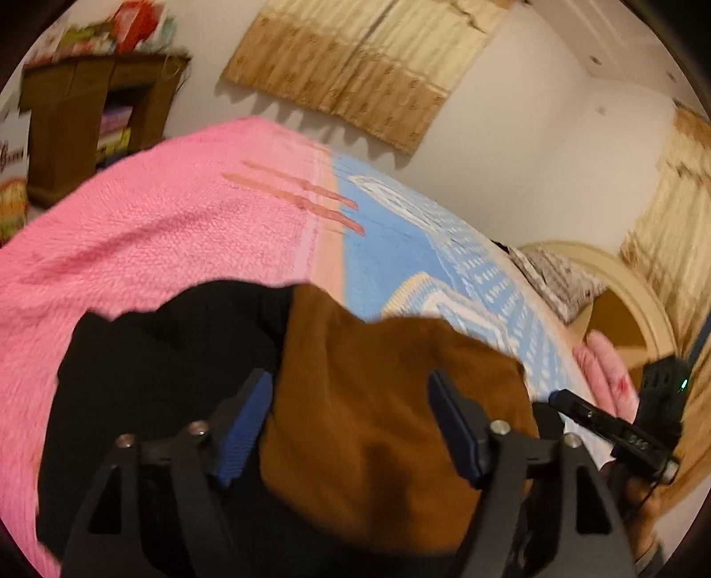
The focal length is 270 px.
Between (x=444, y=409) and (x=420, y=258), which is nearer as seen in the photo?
(x=444, y=409)

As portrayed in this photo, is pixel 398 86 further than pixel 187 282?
Yes

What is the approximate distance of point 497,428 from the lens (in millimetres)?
67

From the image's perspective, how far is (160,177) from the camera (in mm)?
279

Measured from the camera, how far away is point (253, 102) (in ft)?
4.382

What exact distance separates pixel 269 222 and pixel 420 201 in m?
0.805

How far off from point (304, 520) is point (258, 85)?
1.906 m

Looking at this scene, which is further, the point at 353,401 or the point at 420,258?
the point at 420,258

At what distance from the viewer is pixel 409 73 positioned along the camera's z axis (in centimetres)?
124.3

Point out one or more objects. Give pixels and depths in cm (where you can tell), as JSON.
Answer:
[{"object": "garment", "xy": [378, 444], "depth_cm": 11.9}, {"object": "pink blanket", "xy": [155, 235], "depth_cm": 20.6}, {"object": "pillow", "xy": [555, 279], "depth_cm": 116.3}, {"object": "headboard", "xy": [640, 303]}, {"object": "blue blanket", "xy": [391, 248], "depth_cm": 47.3}]

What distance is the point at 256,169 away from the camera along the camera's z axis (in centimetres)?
44.2

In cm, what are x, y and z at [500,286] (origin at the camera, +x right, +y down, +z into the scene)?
(45.0, -5.0, 71.6)

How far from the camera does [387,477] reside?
0.105m

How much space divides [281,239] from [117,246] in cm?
19.1

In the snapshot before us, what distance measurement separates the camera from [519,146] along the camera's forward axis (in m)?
1.561

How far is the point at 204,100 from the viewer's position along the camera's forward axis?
4.097 ft

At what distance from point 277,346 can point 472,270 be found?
2.101ft

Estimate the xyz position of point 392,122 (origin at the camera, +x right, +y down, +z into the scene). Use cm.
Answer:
(29.4, -117.9, 147.9)
